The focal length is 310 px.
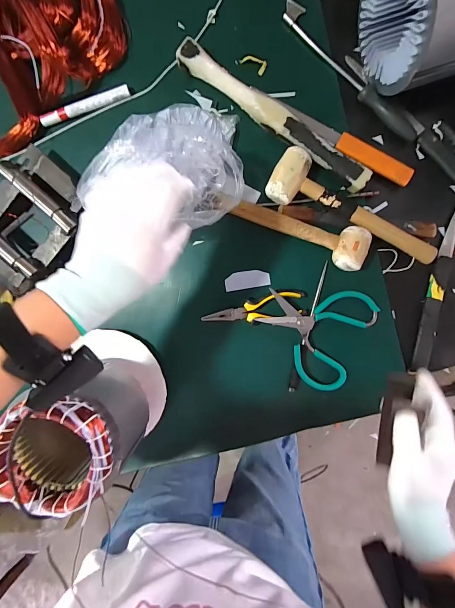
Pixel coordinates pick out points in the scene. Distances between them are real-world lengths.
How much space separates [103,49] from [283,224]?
0.368m

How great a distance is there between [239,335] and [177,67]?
41.9 cm

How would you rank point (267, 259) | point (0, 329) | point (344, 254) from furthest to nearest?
1. point (267, 259)
2. point (344, 254)
3. point (0, 329)

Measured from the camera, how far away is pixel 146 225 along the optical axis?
275 mm

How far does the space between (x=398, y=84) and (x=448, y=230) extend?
21.9 cm

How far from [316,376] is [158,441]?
0.310 m

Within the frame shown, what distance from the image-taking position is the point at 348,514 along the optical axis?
1.293 meters

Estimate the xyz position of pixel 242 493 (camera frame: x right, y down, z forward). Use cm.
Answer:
(3.1, 39.1, 63.9)

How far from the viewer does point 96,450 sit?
13.76 inches

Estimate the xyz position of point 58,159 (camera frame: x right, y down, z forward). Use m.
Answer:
(-0.273, -0.234, 0.499)

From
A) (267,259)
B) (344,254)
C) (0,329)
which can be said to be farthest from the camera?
(267,259)

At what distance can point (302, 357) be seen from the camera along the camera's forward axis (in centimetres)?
48.6

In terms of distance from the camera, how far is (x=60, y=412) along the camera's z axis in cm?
34.9

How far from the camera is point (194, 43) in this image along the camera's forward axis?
43.3cm

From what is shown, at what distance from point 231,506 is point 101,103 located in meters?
0.763

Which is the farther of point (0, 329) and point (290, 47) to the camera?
point (290, 47)

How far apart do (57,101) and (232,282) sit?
38.0 cm

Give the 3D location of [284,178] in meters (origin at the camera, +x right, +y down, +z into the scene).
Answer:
(0.080, -0.175, 0.432)

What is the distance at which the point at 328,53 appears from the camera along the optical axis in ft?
1.524

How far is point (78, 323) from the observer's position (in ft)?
0.903

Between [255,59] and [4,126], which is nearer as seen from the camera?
[255,59]

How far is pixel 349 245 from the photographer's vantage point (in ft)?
1.418

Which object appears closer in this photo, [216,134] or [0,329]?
[0,329]
